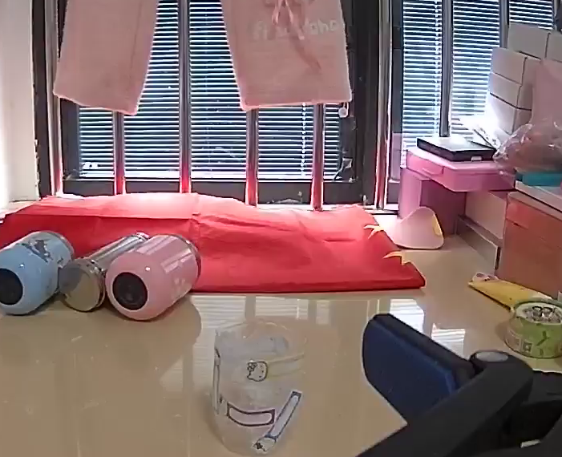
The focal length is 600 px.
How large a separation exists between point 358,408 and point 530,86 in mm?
693

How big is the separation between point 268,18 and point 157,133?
345 millimetres

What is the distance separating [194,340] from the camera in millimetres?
640

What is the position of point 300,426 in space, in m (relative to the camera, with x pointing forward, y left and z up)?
(0.489, -0.020, -0.168)

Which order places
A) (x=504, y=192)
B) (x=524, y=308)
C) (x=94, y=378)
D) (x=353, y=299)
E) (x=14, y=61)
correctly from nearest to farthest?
(x=94, y=378), (x=524, y=308), (x=353, y=299), (x=504, y=192), (x=14, y=61)

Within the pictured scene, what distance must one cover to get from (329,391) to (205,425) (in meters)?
0.13

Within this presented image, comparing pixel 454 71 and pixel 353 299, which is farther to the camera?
pixel 454 71

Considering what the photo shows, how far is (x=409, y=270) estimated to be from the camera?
2.703 ft

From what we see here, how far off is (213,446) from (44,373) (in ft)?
0.65

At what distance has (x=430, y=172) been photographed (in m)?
1.03

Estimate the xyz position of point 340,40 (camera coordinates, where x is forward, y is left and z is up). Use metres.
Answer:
(1.011, -0.111, 0.325)

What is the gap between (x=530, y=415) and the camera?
0.288 feet

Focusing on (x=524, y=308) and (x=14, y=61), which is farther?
(x=14, y=61)

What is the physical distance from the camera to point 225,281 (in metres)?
0.80

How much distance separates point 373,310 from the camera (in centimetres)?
73.3

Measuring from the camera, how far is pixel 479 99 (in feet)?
3.85

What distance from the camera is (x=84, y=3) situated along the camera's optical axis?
97.9cm

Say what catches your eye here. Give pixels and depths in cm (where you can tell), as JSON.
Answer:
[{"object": "red cloth", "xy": [290, 248], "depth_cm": 91.0}, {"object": "steel bottle", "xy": [98, 273], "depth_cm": 67.8}, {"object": "beige tabletop", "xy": [89, 367], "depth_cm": 56.0}, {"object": "clear glass cup", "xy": [256, 388]}, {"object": "pink bottle", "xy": [152, 277], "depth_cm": 64.8}, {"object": "tape roll", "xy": [539, 325], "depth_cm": 59.5}]
